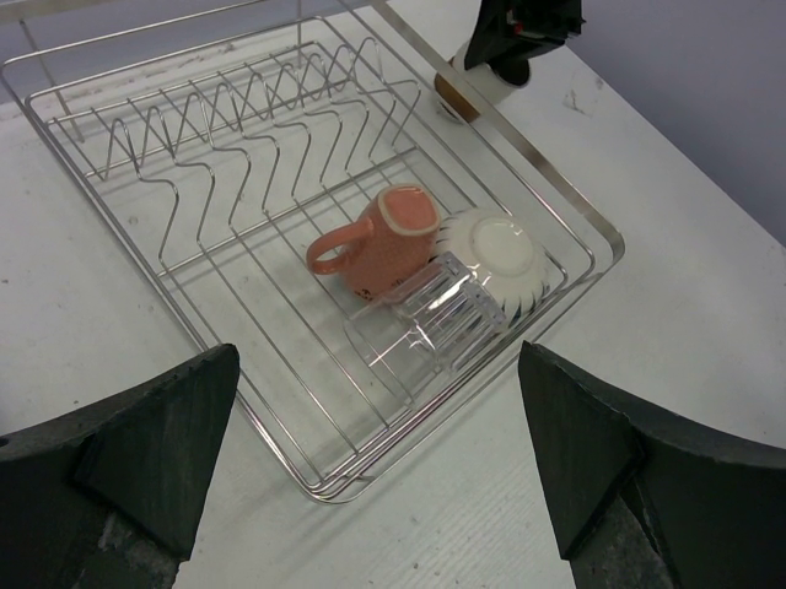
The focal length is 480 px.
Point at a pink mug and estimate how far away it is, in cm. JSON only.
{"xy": [386, 246], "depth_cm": 33.0}
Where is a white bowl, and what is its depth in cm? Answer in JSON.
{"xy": [506, 260], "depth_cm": 37.6}
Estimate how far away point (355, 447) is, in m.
0.355
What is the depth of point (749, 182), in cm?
64.9
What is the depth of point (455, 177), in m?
0.512
